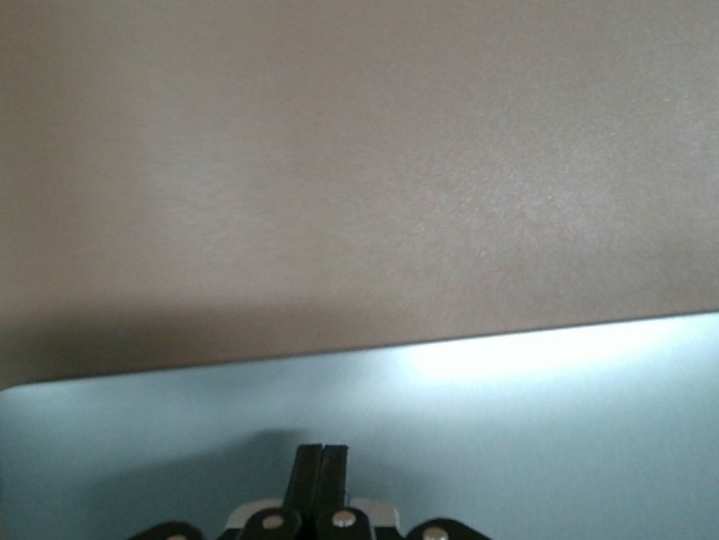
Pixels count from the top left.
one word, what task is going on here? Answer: Unclear
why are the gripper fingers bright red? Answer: They're black, not red.
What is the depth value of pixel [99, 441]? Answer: about 0.196 m
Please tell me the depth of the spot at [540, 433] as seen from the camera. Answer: about 0.207 m
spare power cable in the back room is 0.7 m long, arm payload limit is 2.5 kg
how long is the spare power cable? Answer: 0.7 m
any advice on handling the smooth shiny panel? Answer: Go gently, avoid scratching it.
